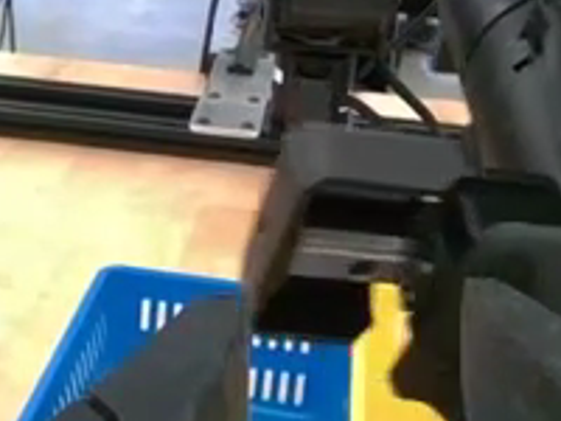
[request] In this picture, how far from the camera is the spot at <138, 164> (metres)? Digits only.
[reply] 0.622
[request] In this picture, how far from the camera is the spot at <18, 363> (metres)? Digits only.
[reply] 0.421
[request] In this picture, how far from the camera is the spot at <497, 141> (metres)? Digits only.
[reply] 0.219
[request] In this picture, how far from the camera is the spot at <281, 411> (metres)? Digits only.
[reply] 0.405
